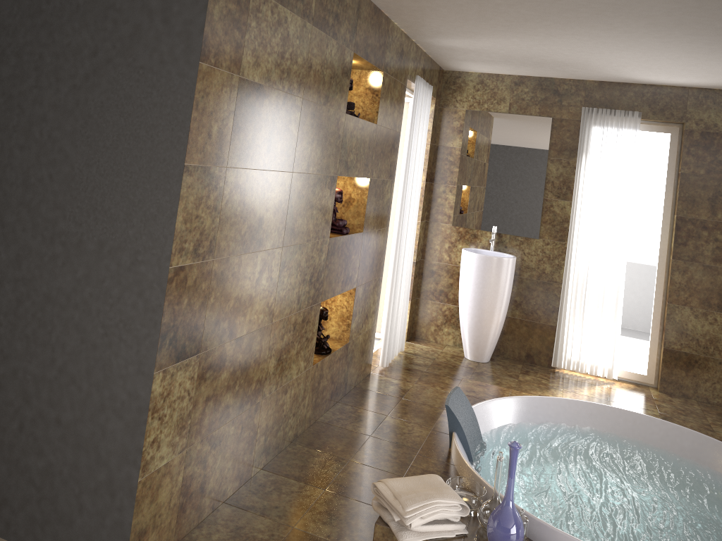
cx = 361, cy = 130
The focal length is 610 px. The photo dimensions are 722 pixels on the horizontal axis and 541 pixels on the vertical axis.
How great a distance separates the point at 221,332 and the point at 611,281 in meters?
3.75

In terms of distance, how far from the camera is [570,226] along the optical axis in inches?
205

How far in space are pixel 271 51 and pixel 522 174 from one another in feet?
11.3

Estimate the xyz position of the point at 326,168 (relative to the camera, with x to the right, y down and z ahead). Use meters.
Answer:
(-0.19, 0.21, 3.29)

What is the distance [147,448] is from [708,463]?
10.2 feet

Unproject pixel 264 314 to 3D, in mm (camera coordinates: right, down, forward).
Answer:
(-440, 842, 2784)

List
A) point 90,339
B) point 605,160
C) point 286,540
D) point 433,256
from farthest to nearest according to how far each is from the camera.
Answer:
point 433,256 > point 605,160 > point 286,540 > point 90,339

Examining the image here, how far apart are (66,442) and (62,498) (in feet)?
0.62

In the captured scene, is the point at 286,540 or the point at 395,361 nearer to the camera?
the point at 286,540

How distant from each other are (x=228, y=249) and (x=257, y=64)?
0.75 m

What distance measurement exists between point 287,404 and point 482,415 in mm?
1179

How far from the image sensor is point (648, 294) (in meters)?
7.31

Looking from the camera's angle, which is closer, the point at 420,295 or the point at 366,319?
the point at 366,319

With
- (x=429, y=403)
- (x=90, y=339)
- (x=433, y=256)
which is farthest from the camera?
(x=433, y=256)

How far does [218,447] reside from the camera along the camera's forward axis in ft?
8.24

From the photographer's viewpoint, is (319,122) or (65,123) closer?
(65,123)

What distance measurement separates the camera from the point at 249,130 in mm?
2492

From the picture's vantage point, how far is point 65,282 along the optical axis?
2220 millimetres

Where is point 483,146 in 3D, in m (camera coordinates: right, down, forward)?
(1.12, 0.14, 5.56)

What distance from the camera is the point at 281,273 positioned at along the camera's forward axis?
9.54 feet

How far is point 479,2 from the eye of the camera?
344 centimetres

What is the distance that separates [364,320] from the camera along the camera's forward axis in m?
4.22

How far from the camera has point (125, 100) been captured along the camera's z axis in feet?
7.26
